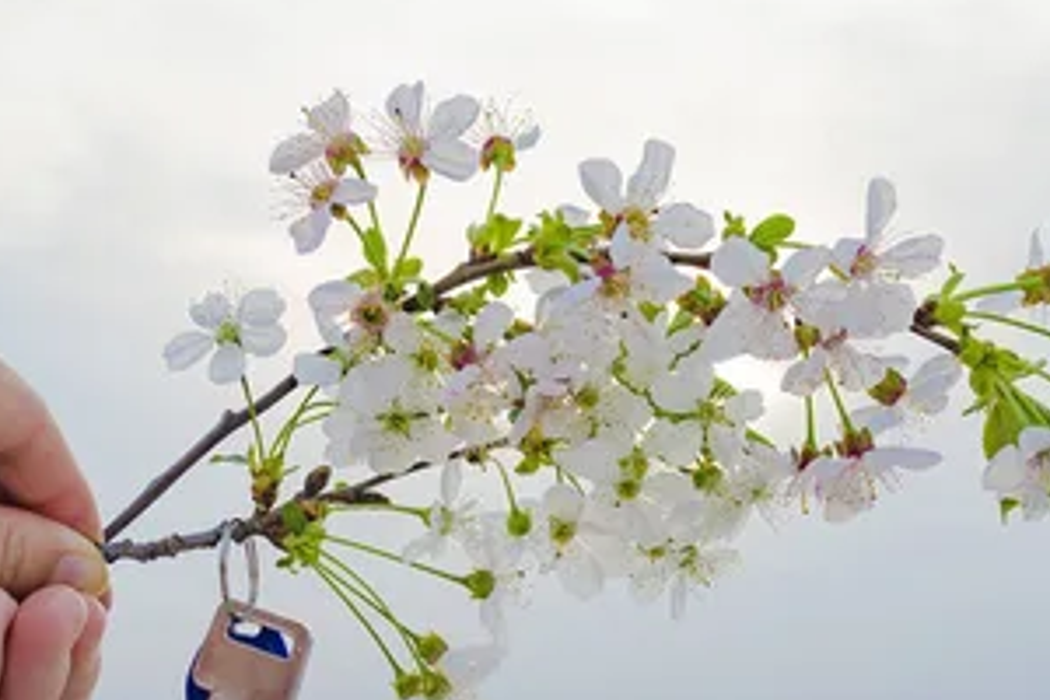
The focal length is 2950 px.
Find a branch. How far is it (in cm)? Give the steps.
Location: (288, 390)
Opposite edges: (106, 523), (925, 306)
Size in the image = √((925 - 106)² + (523 - 306)²) = 847 px
Physical size ≈ 16.8 cm
Distance from the camera = focal length × physical size / size in the image = 2950 × 16.8 / 847 = 58.5 cm
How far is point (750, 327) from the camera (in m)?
0.571
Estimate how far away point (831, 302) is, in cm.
56.9
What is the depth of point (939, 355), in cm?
57.8
